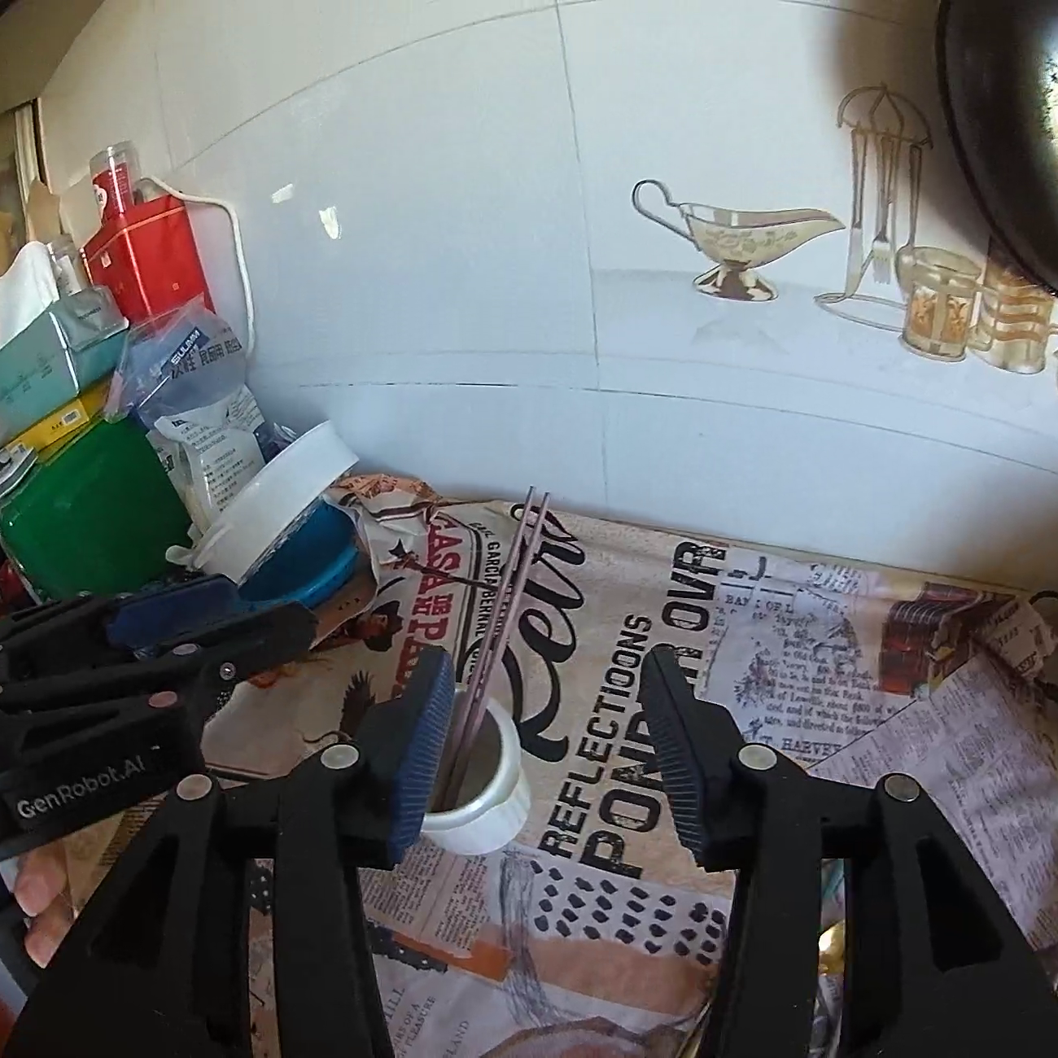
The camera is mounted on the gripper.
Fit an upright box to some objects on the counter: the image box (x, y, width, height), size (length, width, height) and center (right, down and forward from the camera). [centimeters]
1. white cup: [422, 697, 109, 158], [8.1, 3.7, 9.4], [-1.8, 16.4, 26.7] cm

